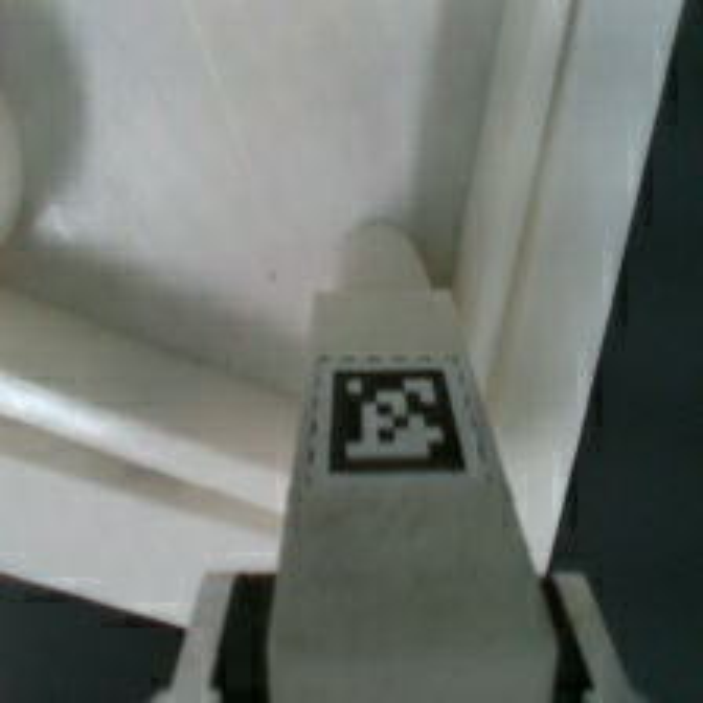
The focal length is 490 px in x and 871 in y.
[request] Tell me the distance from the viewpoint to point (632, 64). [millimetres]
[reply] 102 millimetres
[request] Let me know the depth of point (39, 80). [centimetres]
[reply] 13.0 centimetres
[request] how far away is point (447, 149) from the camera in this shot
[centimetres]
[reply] 13.4 centimetres
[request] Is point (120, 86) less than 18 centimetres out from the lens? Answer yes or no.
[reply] yes
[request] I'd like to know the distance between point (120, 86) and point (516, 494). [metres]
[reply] 0.118 metres
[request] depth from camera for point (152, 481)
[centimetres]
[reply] 12.7 centimetres
